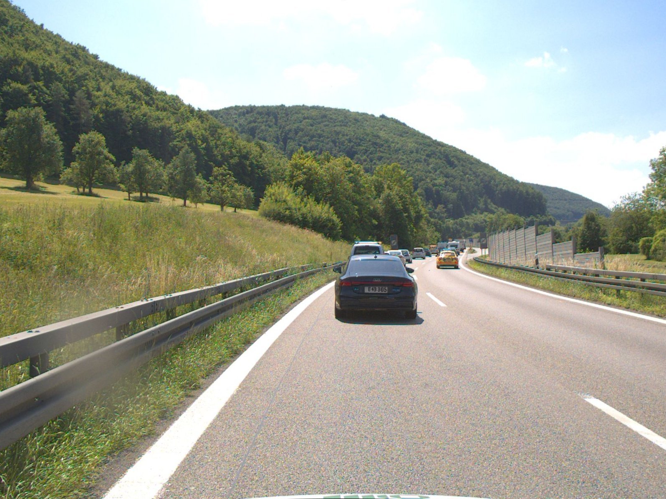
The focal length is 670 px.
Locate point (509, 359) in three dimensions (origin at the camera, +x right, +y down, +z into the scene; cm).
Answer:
(252, 150, 960)

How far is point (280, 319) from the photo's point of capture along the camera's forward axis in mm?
14905

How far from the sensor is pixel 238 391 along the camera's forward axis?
7.37 meters

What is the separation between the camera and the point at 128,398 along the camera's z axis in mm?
5926

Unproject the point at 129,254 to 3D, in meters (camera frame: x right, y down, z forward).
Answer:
(-6.30, 0.15, 20.84)

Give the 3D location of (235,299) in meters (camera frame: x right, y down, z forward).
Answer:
(-1.74, 0.85, 12.05)

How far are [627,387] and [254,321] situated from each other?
605 cm

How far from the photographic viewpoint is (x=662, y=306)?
17.4 metres

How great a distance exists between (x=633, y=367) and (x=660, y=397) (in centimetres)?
197

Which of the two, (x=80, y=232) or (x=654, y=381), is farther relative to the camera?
(x=80, y=232)

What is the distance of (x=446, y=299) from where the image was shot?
21456 millimetres

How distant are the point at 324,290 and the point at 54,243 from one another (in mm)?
10137

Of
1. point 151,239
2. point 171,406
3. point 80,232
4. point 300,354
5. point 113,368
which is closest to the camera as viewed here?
point 113,368

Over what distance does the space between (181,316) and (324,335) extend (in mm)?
4124

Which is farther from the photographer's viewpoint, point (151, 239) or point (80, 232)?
point (151, 239)

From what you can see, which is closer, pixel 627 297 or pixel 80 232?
pixel 627 297

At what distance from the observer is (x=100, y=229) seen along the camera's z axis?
21.3m

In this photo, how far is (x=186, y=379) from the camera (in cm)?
703

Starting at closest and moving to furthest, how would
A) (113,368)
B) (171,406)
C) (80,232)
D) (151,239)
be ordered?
(113,368)
(171,406)
(80,232)
(151,239)

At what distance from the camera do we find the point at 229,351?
943 centimetres

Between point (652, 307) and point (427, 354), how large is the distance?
32.6ft

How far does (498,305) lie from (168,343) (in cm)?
1378

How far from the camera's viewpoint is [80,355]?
6692 mm
